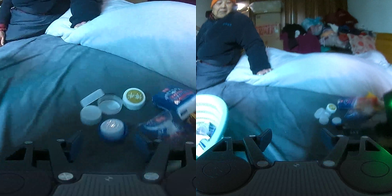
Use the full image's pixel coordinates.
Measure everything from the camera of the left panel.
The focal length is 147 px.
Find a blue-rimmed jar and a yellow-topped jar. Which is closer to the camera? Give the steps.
Blue-rimmed jar: pixel (112, 129), depth ≈ 18.9 cm
Yellow-topped jar: pixel (134, 97), depth ≈ 24.8 cm
Compare the depths: 18.9 < 24.8
Answer: blue-rimmed jar
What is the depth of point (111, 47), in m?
0.419
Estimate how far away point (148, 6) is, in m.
0.349
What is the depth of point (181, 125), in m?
0.175
